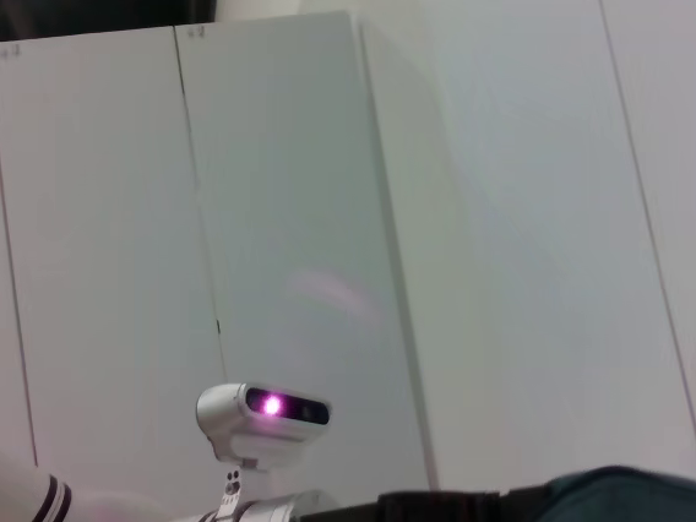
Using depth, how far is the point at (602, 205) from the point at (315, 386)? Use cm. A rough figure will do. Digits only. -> 88
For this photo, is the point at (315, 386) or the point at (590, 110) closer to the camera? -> point at (590, 110)
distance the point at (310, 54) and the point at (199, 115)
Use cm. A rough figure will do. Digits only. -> 27
